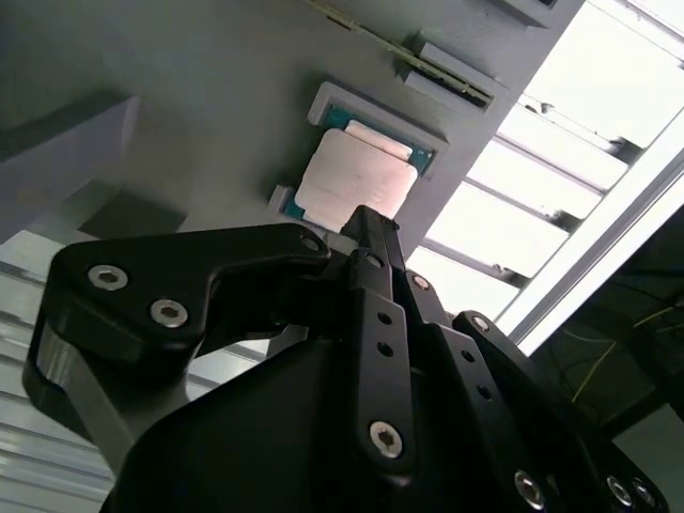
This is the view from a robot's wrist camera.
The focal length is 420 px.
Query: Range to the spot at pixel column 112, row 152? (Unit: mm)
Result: 178
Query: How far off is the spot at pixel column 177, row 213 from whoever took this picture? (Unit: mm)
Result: 205
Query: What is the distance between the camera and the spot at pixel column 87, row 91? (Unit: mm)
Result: 176
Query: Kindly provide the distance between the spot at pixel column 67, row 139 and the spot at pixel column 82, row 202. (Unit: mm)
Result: 75
